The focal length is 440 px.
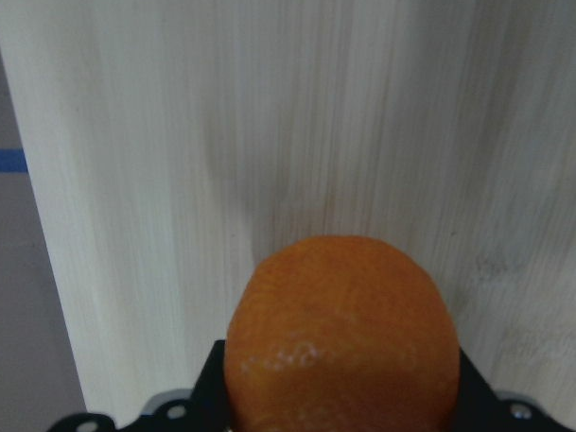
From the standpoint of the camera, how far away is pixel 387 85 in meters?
0.14

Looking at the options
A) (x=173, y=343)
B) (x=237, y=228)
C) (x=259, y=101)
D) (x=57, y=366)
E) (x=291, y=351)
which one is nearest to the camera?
(x=291, y=351)

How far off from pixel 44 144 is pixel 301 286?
109 millimetres

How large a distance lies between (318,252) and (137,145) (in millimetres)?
76

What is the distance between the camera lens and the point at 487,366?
18.8 cm

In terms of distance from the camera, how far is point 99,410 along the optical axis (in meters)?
0.23

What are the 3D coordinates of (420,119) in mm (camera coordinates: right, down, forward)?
(44, -32, 145)

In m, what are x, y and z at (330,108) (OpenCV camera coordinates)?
(0.014, -0.036, 0.147)

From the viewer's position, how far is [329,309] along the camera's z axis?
0.13 m

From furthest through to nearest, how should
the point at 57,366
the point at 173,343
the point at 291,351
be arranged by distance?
the point at 57,366, the point at 173,343, the point at 291,351

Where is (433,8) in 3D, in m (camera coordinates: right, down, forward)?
(0.043, -0.062, 0.130)

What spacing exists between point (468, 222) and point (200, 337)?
0.12 meters

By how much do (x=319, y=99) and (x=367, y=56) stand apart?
0.02 meters

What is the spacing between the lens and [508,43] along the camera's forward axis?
13.3 centimetres

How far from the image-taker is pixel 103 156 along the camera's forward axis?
6.42 inches

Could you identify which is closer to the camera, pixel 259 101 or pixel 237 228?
pixel 259 101

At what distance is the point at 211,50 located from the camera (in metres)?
0.14

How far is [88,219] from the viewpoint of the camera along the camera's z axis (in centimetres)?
17.6

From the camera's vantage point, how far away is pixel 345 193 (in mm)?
159

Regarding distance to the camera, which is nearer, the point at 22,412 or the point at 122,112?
the point at 122,112

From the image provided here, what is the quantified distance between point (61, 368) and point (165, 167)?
0.14 metres

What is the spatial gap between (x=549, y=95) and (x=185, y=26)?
11.8 centimetres

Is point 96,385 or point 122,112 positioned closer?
point 122,112
